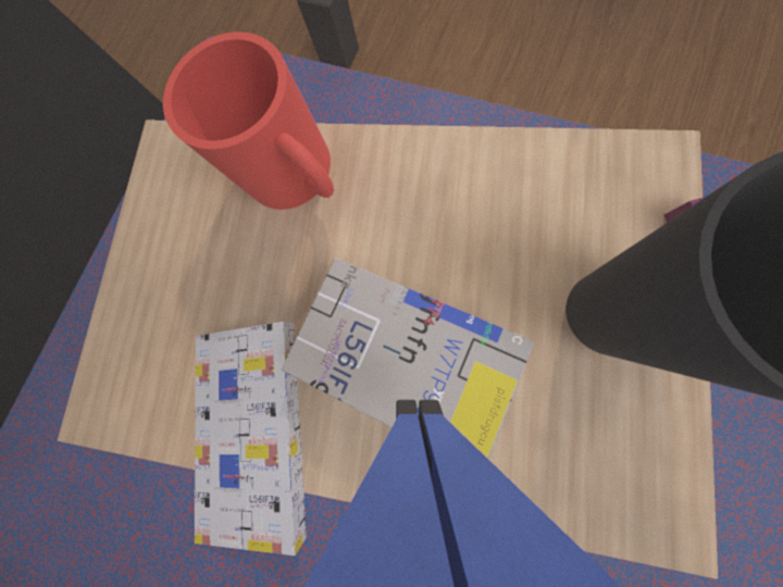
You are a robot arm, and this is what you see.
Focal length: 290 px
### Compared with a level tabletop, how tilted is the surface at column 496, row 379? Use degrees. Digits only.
0

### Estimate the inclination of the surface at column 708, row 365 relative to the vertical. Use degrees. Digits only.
6

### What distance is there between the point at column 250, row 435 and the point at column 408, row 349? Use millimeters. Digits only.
122

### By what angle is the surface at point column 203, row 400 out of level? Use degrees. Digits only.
12

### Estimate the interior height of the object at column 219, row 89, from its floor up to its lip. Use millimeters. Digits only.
68

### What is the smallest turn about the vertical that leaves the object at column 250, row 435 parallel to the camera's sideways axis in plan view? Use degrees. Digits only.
83

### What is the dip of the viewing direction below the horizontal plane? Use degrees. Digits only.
78

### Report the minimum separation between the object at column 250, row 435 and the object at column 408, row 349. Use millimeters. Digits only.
6

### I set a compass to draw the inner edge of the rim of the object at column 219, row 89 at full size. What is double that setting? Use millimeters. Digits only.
64

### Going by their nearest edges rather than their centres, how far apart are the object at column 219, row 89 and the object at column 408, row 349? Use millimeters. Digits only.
43

